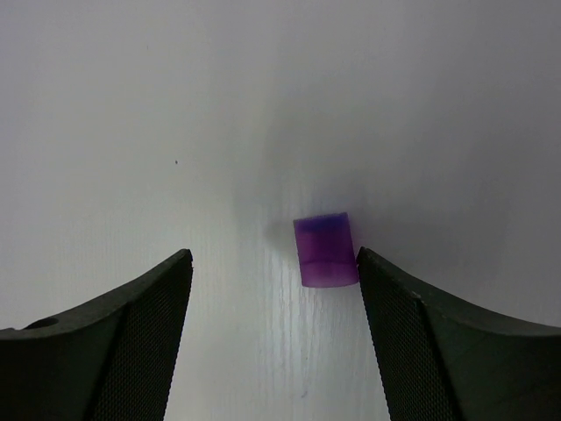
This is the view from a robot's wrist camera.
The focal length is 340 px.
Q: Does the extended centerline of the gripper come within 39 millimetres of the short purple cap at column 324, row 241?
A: Yes
